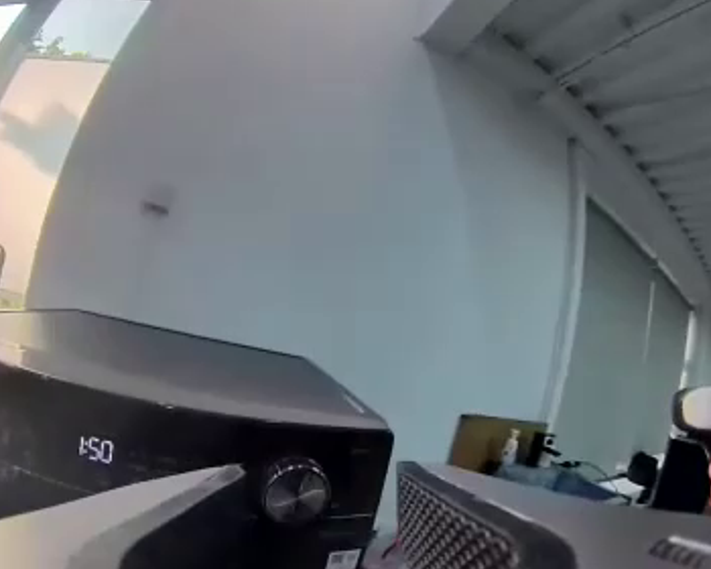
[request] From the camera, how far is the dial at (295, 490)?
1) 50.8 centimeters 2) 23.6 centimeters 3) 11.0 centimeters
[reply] 2
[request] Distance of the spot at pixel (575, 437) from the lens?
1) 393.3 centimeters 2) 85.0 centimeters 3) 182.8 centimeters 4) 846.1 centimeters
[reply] 3
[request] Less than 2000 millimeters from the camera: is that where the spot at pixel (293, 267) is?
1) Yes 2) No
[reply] 1
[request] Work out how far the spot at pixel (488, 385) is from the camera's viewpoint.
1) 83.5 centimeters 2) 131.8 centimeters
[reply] 2
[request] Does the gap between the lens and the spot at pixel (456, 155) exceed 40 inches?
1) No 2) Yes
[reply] 2
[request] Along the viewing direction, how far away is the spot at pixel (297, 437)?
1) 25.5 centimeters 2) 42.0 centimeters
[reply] 1
